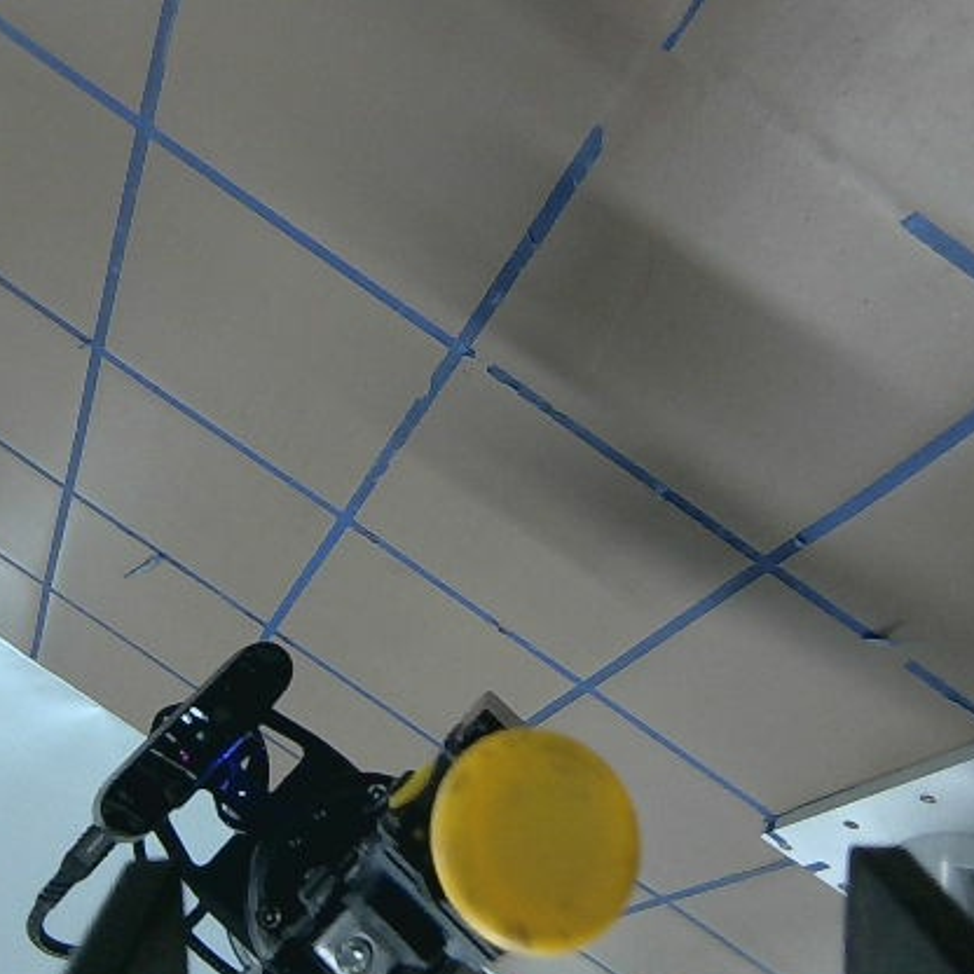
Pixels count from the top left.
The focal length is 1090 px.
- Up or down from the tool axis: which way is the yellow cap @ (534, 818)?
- Down
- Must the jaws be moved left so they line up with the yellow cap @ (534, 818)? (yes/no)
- No
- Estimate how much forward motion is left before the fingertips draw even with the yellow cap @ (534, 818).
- 3in
